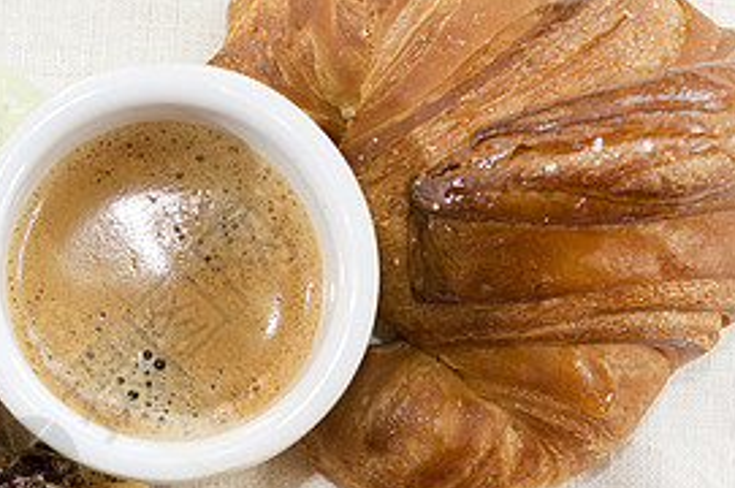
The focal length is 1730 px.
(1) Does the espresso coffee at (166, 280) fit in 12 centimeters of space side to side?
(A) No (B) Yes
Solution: (B)
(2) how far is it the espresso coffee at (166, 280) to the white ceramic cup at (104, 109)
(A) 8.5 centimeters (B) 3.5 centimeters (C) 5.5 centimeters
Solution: (B)
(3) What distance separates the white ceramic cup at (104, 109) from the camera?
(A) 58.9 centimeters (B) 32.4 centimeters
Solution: (B)
